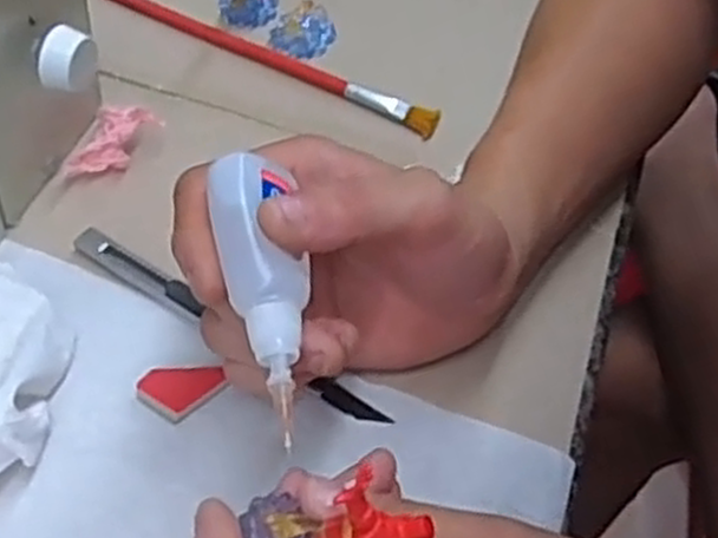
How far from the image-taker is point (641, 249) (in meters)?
0.619

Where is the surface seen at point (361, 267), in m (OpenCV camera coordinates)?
(0.001, -0.001, 0.345)

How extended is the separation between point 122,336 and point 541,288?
0.175 meters

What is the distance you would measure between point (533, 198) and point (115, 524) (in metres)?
0.194

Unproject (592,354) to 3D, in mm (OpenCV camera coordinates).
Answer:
(93, 34, 389)

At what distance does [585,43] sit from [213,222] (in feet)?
0.686

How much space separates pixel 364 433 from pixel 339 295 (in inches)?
2.05

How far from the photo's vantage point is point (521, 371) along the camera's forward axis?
0.383 metres

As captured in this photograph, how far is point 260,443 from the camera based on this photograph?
346 mm

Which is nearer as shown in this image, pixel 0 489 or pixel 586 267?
pixel 0 489

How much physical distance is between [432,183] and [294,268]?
0.174 feet

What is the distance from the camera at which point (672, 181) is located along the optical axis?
0.595m

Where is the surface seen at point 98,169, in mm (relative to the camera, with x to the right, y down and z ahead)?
(-117, -45, 416)

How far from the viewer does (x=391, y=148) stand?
453mm

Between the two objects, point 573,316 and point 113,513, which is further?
point 573,316

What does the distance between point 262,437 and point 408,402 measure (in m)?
0.057

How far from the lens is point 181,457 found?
1.111 feet

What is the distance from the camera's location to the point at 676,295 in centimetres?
59.8

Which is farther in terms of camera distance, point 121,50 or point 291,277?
point 121,50

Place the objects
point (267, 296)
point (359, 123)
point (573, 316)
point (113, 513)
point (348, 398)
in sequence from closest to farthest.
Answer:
point (267, 296) → point (113, 513) → point (348, 398) → point (573, 316) → point (359, 123)

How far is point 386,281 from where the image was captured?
1.133 feet

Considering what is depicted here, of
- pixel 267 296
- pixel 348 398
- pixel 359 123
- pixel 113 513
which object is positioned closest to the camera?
pixel 267 296

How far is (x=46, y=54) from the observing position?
1.170 feet
